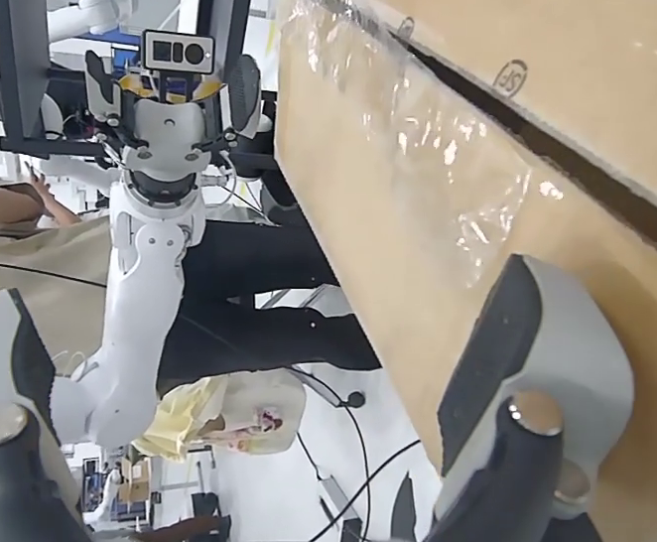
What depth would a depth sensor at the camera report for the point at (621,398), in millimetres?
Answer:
80 millimeters
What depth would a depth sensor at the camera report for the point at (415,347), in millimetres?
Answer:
175 millimeters
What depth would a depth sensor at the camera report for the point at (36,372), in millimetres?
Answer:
89 millimeters
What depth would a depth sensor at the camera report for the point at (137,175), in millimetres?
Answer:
419 millimeters
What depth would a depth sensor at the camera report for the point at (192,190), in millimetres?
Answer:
460 millimeters
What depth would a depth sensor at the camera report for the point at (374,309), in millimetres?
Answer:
212 millimeters
